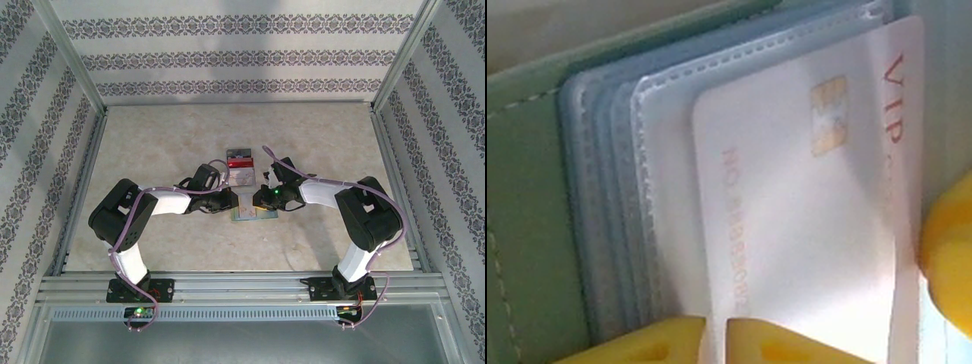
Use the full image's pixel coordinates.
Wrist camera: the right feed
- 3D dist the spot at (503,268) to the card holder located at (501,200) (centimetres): 0.8
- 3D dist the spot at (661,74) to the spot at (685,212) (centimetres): 1.8
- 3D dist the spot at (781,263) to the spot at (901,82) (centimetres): 3.8
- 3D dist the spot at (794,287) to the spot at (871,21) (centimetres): 4.3
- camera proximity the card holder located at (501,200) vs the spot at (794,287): card holder located at (501,200)
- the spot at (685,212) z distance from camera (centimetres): 8.7
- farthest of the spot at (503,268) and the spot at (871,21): spot at (871,21)
